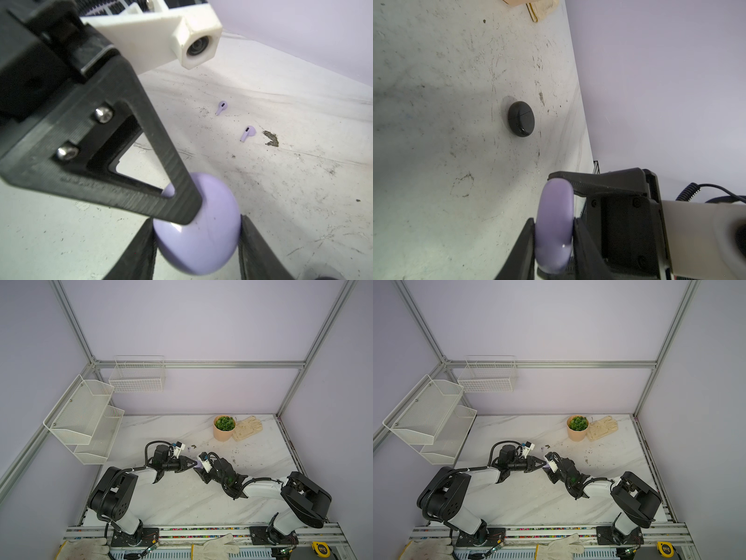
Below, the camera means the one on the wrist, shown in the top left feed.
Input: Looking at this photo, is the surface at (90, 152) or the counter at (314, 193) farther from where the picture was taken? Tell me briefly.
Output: I think the counter at (314, 193).
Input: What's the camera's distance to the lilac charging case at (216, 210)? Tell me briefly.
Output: Roughly 8.3 centimetres.
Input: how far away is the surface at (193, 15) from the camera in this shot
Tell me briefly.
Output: Approximately 9.9 centimetres.
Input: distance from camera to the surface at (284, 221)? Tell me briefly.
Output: Somewhere near 18.1 centimetres.
